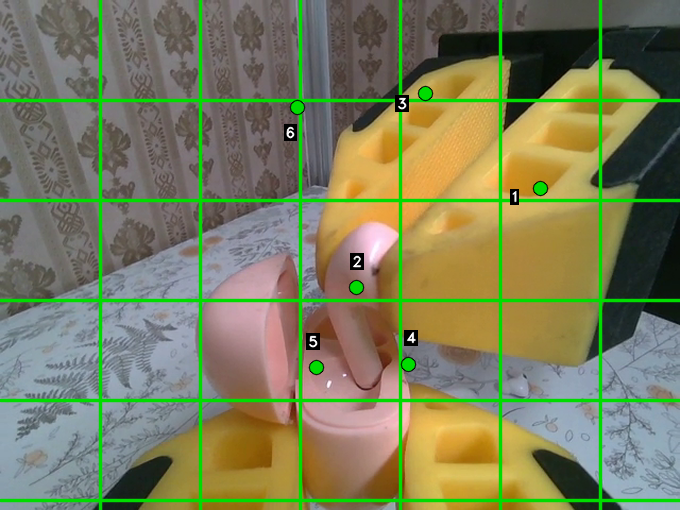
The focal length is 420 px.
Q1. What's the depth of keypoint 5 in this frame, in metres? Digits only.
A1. 0.077

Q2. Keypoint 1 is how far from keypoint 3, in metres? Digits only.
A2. 0.042

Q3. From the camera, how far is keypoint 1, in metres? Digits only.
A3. 0.068

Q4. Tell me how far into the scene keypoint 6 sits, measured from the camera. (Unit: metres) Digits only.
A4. 0.815

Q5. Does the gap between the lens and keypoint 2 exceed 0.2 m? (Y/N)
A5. N

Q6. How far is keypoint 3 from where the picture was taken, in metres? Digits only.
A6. 0.098

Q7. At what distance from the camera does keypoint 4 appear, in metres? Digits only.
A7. 0.378

